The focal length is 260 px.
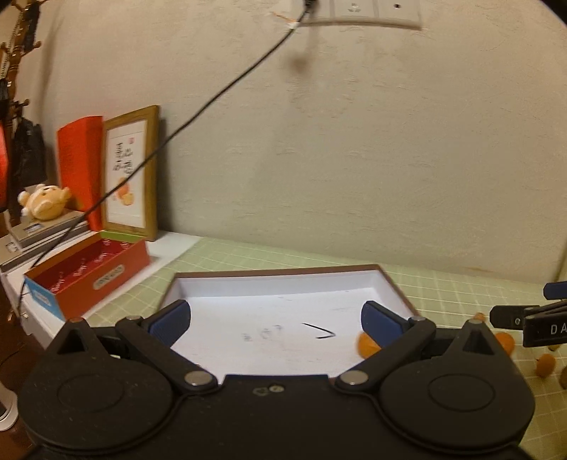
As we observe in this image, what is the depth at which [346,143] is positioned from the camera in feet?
1.563

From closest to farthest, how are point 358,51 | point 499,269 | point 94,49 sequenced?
point 358,51, point 499,269, point 94,49

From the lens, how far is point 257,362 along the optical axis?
0.941 feet

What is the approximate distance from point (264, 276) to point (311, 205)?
0.696 feet

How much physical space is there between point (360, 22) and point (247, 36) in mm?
243

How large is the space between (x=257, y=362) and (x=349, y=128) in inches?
16.95

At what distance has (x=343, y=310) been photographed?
0.378 metres

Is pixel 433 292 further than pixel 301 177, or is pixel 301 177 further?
pixel 301 177

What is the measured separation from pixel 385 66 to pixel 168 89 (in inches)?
20.30

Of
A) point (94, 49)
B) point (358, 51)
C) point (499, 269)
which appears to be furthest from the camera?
point (94, 49)

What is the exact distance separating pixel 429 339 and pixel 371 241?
0.470m

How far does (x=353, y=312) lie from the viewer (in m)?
0.371

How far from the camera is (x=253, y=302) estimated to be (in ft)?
1.308

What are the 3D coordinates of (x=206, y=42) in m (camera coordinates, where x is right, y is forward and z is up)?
(-0.172, 0.478, 0.468)

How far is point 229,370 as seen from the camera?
0.276 m

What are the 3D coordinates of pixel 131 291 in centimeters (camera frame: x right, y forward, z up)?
(-26.5, 41.6, -9.2)

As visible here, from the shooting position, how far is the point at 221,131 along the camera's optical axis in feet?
1.814

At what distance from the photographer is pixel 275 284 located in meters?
0.409

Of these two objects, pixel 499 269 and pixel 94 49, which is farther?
pixel 94 49

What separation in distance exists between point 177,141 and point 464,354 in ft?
2.253

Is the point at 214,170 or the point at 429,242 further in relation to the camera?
the point at 214,170

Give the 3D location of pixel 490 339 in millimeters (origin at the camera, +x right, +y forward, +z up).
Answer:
(77, 68, -36)

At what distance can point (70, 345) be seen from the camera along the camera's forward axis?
2.63 inches
